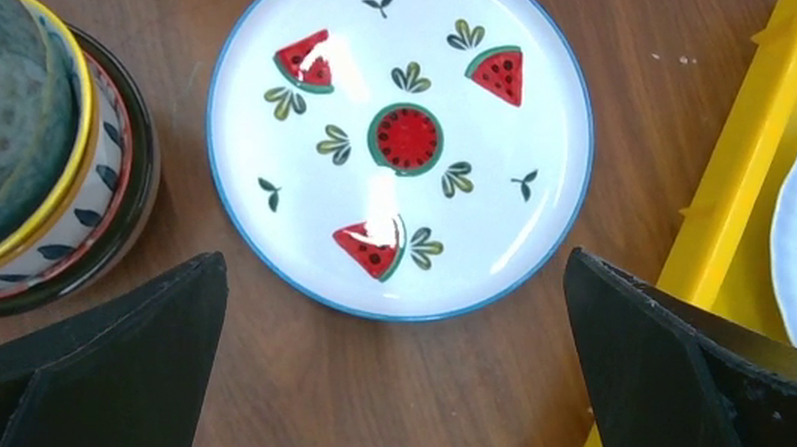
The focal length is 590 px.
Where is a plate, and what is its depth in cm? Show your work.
Pixel: (403, 131)
Opposite edges: (207, 131), (592, 131)
Apparent size = 592 - 207 = 385 px
Physical size: about 20.5 cm
Depth = focal length * physical size / apparent size = 590 * 20.5 / 385 = 31.4 cm
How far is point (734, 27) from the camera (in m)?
0.375
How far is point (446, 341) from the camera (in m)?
0.318
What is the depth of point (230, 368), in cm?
30.0
